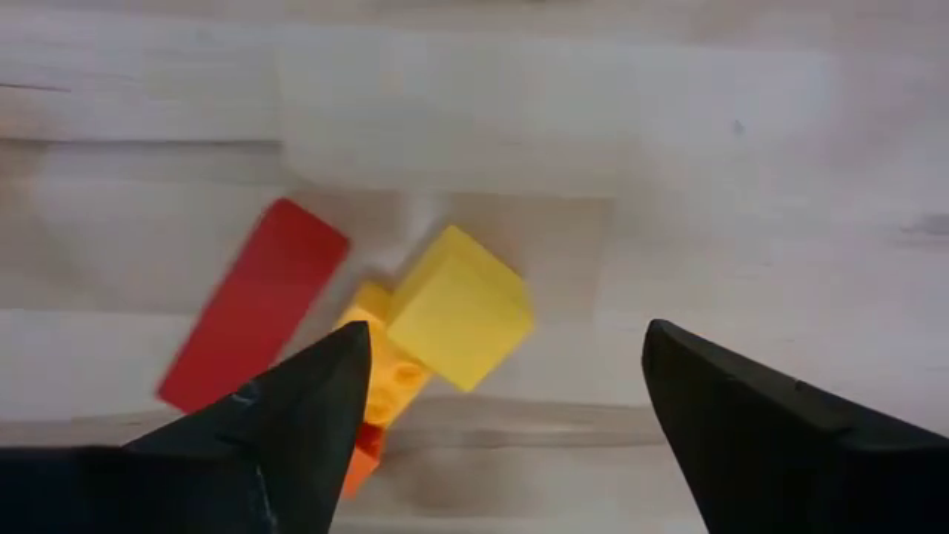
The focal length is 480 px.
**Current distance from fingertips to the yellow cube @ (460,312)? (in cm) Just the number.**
2

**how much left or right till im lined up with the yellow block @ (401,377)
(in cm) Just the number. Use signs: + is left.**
3

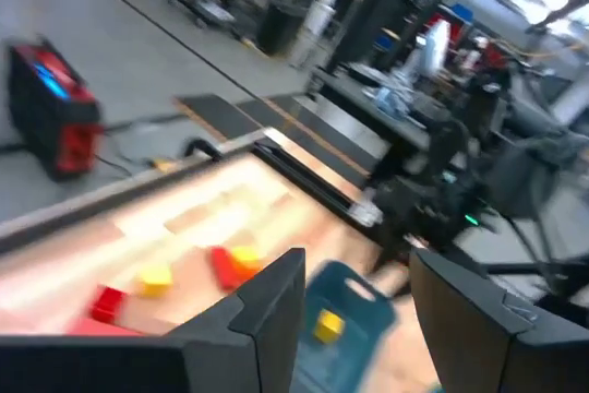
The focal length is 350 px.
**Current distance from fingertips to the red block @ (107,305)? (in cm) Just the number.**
41

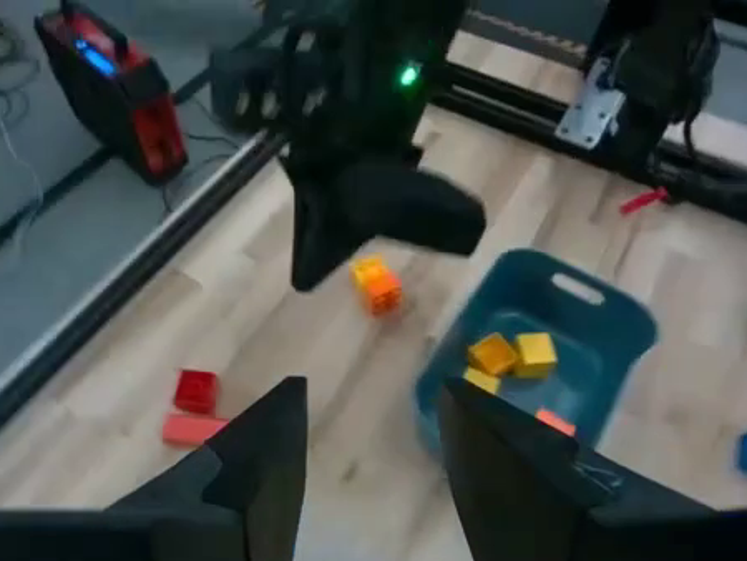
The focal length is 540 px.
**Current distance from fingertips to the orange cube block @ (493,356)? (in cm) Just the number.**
40

